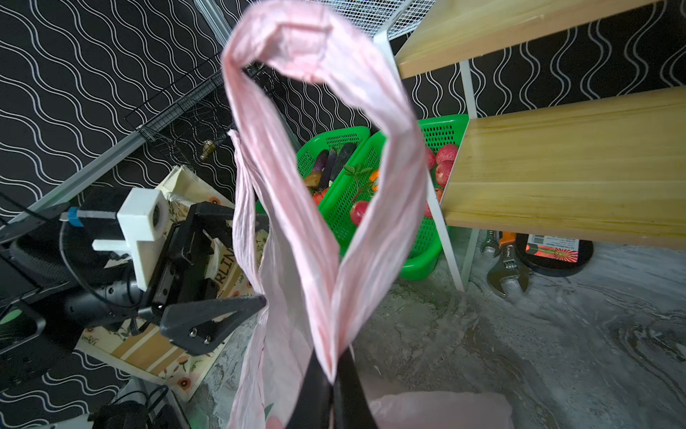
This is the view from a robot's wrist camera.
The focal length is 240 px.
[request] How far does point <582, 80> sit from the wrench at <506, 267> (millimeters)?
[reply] 328 mm
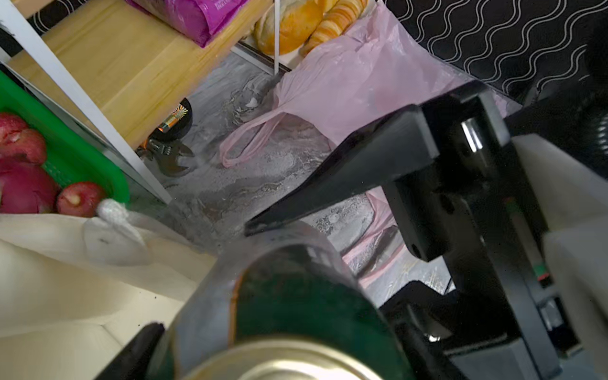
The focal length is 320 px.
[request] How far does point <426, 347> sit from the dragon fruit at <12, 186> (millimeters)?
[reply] 485 mm
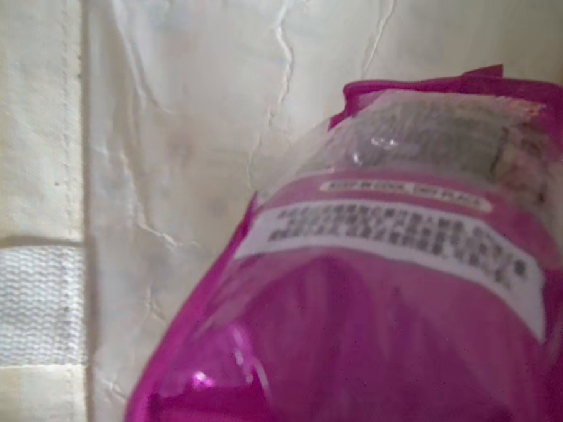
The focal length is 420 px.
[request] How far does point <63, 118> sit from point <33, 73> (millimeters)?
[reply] 13 mm
